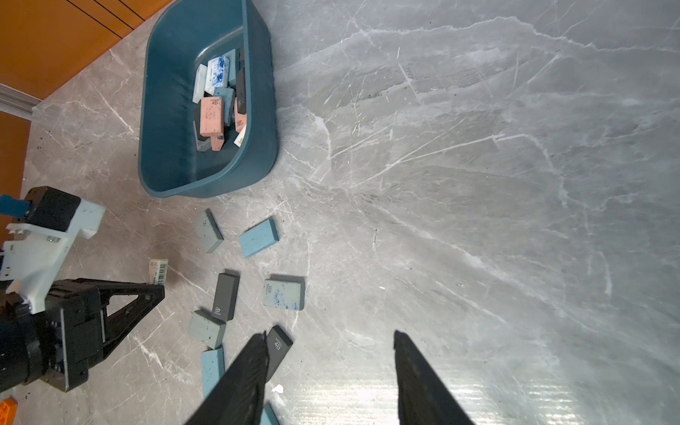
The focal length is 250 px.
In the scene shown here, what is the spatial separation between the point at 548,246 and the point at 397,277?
4.49 inches

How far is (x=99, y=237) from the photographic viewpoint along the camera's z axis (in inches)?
15.81

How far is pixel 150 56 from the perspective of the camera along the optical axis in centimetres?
31.5

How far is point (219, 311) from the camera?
0.931 ft

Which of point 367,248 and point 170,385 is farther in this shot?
point 170,385

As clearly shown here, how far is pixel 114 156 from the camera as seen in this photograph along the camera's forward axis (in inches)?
16.59

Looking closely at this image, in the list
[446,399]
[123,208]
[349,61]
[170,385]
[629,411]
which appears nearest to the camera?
[446,399]

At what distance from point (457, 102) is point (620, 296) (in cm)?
17.6

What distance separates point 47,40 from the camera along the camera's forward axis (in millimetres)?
480

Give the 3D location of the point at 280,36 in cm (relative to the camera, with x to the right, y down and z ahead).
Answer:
(-7.8, -21.6, 32.4)

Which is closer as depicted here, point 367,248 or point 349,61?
point 367,248

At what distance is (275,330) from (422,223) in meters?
0.174

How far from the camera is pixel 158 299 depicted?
287mm

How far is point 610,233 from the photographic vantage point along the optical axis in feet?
0.613

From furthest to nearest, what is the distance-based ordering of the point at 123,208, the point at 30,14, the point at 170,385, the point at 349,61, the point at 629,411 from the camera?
the point at 30,14 → the point at 123,208 → the point at 170,385 → the point at 349,61 → the point at 629,411

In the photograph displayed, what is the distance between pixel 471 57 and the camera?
0.236m

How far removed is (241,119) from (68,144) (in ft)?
1.520

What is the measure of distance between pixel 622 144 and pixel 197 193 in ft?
1.249

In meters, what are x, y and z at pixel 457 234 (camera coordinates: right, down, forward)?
(0.099, 0.017, 0.220)

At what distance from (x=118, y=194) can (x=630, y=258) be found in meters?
0.603

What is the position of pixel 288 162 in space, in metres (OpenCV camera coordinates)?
(-0.060, -0.054, 0.291)

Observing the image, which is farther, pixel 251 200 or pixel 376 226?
pixel 251 200

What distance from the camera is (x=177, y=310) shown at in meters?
0.319
